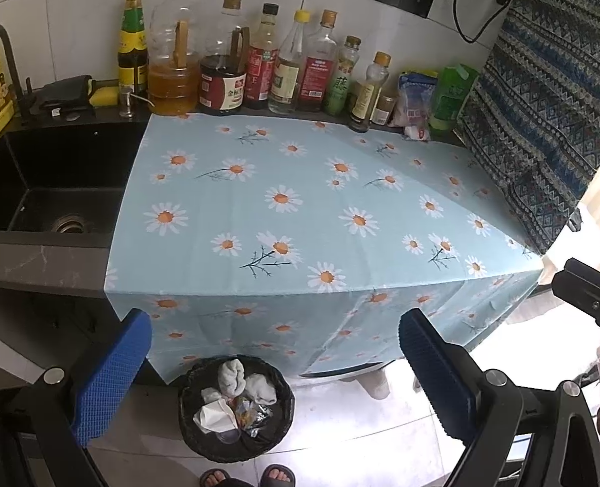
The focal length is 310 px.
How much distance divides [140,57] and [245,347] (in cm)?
63.0

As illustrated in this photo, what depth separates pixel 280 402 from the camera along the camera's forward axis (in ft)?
2.054

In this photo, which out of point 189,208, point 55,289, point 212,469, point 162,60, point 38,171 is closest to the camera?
point 55,289

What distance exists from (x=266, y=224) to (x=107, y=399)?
39.1cm

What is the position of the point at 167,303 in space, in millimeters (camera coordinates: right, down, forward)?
(-173, 81, 374)

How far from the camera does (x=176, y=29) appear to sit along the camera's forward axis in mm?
438

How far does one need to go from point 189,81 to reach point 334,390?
118.5cm

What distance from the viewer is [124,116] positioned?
54.5 cm

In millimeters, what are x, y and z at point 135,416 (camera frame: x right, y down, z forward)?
(-582, 644, 878)

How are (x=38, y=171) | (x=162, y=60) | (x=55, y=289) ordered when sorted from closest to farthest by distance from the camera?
(x=55, y=289), (x=162, y=60), (x=38, y=171)

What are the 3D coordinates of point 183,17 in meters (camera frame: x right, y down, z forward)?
(-0.210, -0.419, 0.431)

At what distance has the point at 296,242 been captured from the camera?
44.9cm

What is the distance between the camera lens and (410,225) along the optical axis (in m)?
0.531

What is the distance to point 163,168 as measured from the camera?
0.478 m

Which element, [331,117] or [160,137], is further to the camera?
[331,117]

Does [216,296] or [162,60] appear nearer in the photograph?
[216,296]

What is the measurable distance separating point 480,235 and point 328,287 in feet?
1.255

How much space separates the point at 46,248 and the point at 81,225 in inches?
11.43

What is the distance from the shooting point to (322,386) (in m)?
1.167

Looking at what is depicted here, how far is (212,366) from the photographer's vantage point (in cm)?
62.7

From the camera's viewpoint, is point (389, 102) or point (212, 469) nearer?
point (389, 102)

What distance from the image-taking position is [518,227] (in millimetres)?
639

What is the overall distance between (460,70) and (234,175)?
2.181 ft
